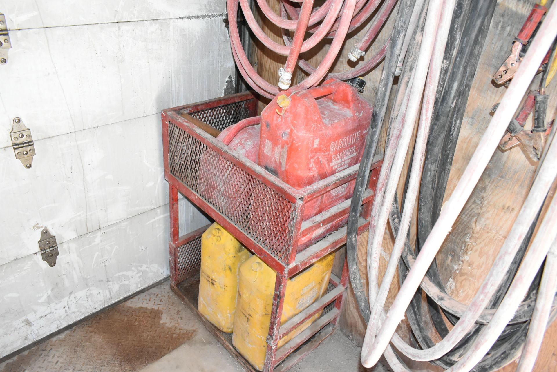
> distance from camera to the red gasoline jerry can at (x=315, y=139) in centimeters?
165 centimeters
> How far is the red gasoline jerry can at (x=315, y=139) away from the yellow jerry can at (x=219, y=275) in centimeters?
74 centimeters
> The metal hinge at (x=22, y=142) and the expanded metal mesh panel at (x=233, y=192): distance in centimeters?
69 centimeters
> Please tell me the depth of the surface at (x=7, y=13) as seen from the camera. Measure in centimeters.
163 centimeters
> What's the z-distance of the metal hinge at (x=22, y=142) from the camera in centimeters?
178 centimeters
